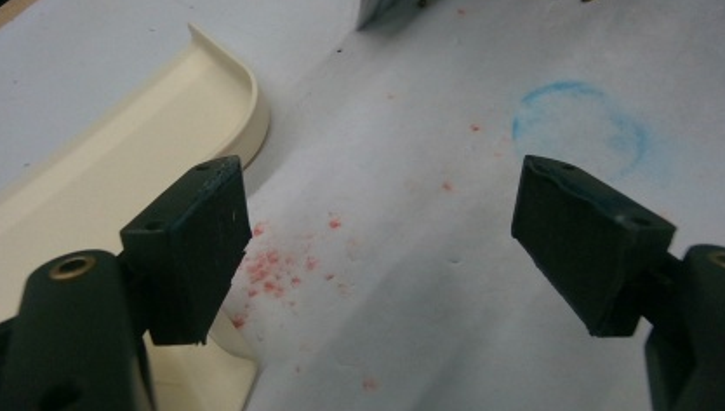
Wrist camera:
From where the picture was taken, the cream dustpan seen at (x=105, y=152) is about 8 in away.
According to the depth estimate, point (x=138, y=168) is 7 in from the camera.
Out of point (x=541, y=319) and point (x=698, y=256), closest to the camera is point (x=698, y=256).
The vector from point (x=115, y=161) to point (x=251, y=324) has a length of 5 in.
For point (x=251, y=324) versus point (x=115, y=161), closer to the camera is point (x=251, y=324).
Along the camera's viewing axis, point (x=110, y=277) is 3 in out.
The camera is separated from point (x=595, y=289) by 3 in.
